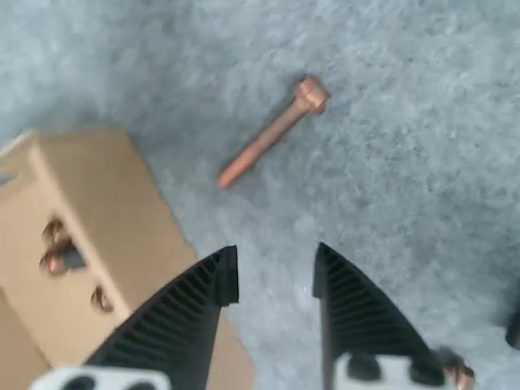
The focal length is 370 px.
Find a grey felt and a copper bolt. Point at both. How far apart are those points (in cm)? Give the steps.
Grey felt: at (401, 178), depth ≈ 18.4 cm
Copper bolt: at (100, 301), depth ≈ 24.6 cm
Offset across the image ≈ 19.4 cm
Depth offset = 24.6 − 18.4 = 6.2 cm
Distance = √(offset across the image² + depth offset²) = √(19.4² + 6.2²) = 20.4 cm
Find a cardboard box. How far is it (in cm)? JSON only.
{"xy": [87, 179], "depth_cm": 18.0}
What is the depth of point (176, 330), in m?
0.090
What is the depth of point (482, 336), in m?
0.195
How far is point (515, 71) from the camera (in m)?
0.158
